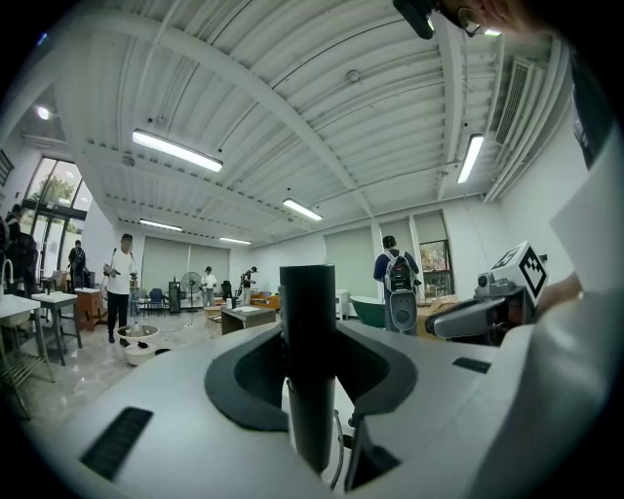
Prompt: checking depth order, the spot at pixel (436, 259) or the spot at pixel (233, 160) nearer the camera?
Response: spot at pixel (233, 160)

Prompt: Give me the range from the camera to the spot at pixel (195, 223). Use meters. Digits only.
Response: 3.72

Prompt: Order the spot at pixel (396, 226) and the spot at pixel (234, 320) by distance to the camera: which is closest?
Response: spot at pixel (234, 320)

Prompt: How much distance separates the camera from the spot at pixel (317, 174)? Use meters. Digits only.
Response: 2.38

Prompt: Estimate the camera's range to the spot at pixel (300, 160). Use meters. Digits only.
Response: 2.02

